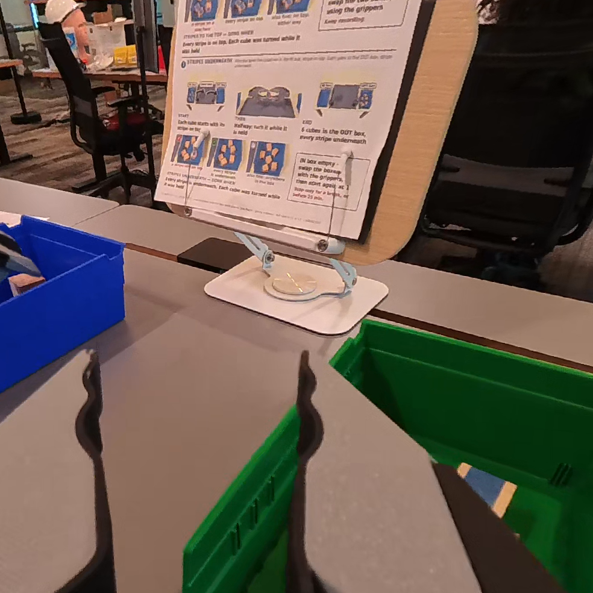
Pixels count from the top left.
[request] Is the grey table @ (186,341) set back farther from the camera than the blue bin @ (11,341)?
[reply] yes
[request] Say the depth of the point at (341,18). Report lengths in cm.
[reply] 53.5 centimeters from the camera.
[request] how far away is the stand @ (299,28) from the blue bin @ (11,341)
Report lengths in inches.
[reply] They're about 16.9 inches apart.
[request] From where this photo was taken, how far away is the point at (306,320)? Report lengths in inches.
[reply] Roughly 25.5 inches.
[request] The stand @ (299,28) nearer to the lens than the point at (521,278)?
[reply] yes
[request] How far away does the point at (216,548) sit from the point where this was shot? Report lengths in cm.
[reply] It's roughly 25.7 centimeters from the lens.
